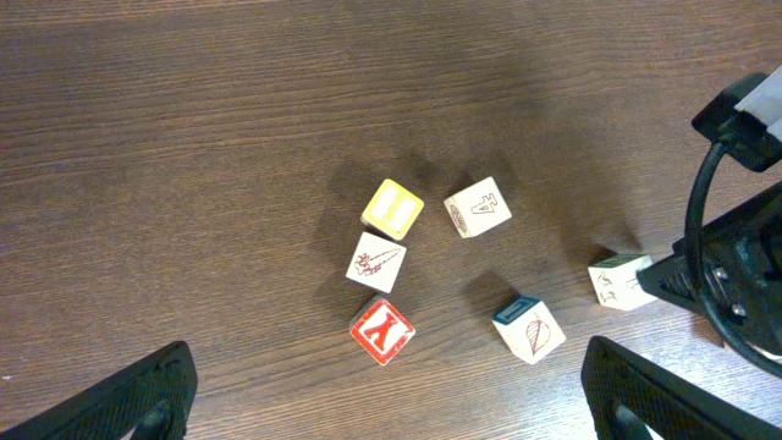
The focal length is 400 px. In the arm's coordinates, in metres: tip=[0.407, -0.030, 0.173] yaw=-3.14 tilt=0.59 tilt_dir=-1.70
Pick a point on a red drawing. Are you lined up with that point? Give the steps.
Red drawing: pixel (368, 269)
Spot straight below the gripper: (367, 304)
Error right in the picture ≈ 0.000 m
Error up in the picture ≈ 0.022 m
Picture right, in the arm's axes = (cos(yaw), sin(yaw)) = (cos(-3.14), sin(-3.14)) = (-1.000, -0.002)
Picture up, in the arm's axes = (-sin(yaw), cos(yaw)) = (0.002, -1.000)
Move = error right × picture right + error up × picture up = 0.000 × (-1.000, -0.002) + 0.022 × (0.002, -1.000) = (0.000, -0.022) m
Target = tip + move = (0.407, -0.030) + (0.000, -0.022) = (0.407, -0.052) m
Length of the move = √(0.000² + (-0.022)²) = 0.022 m
Lined up (within 0.02 m)? 0.022 ≥ 0.02, so no
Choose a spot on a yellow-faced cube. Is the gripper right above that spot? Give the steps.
Yellow-faced cube: pixel (392, 212)
Spot straight below the gripper: (367, 304)
Error right in the picture ≈ 0.015 m
Error up in the picture ≈ 0.059 m
Picture right, in the arm's axes = (cos(yaw), sin(yaw)) = (cos(-3.14), sin(-3.14)) = (-1.000, -0.002)
Picture up, in the arm's axes = (-sin(yaw), cos(yaw)) = (0.002, -1.000)
Move = error right × picture right + error up × picture up = 0.015 × (-1.000, -0.002) + 0.059 × (0.002, -1.000) = (-0.015, -0.059) m
Target = tip + move = (0.407, -0.030) + (-0.015, -0.059) = (0.392, -0.089) m
Length of the move = √((-0.015)² + (-0.059)²) = 0.061 m
Lined up (within 0.02 m)? 0.061 ≥ 0.02, so no
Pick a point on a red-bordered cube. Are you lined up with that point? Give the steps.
Red-bordered cube: pixel (381, 329)
Spot straight below the gripper: (367, 304)
Error right in the picture ≈ 0.009 m
Error up in the picture ≈ -0.014 m
Picture right, in the arm's axes = (cos(yaw), sin(yaw)) = (cos(-3.14), sin(-3.14)) = (-1.000, -0.002)
Picture up, in the arm's axes = (-sin(yaw), cos(yaw)) = (0.002, -1.000)
Move = error right × picture right + error up × picture up = 0.009 × (-1.000, -0.002) + (-0.014) × (0.002, -1.000) = (-0.009, 0.014) m
Target = tip + move = (0.407, -0.030) + (-0.009, 0.014) = (0.398, -0.016) m
Length of the move = √((-0.009)² + 0.014²) = 0.017 m
Lined up (within 0.02 m)? 0.017 < 0.02, so yes
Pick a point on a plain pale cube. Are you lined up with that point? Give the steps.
Plain pale cube: pixel (477, 207)
Spot straight below the gripper: (367, 304)
Error right in the picture ≈ 0.070 m
Error up in the picture ≈ 0.064 m
Picture right, in the arm's axes = (cos(yaw), sin(yaw)) = (cos(-3.14), sin(-3.14)) = (-1.000, -0.002)
Picture up, in the arm's axes = (-sin(yaw), cos(yaw)) = (0.002, -1.000)
Move = error right × picture right + error up × picture up = 0.070 × (-1.000, -0.002) + 0.064 × (0.002, -1.000) = (-0.070, -0.064) m
Target = tip + move = (0.407, -0.030) + (-0.070, -0.064) = (0.337, -0.094) m
Length of the move = √((-0.070)² + (-0.064)²) = 0.095 m
Lined up (within 0.02 m)? 0.095 ≥ 0.02, so no
